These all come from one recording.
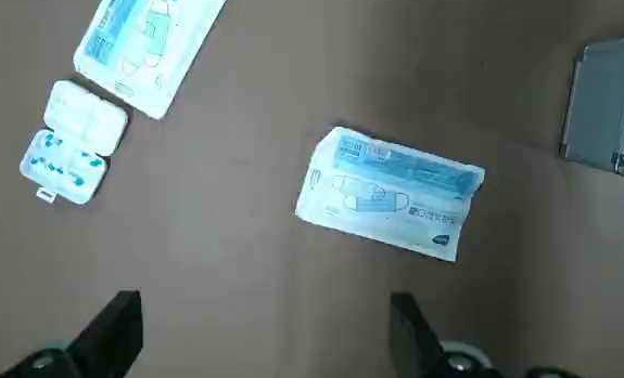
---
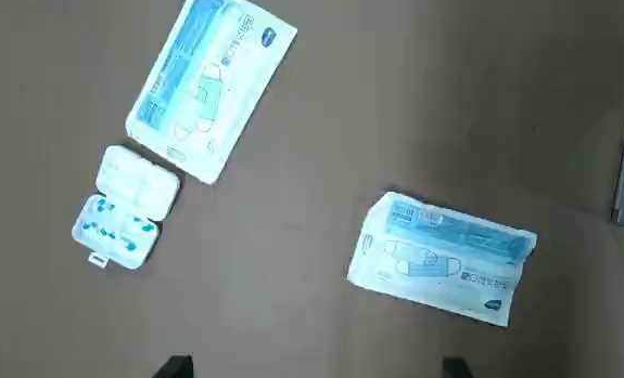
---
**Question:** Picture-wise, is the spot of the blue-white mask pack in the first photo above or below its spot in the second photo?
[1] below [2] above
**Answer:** 2

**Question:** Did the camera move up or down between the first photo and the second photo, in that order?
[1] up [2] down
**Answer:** 1

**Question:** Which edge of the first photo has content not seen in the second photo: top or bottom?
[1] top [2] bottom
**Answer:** 2

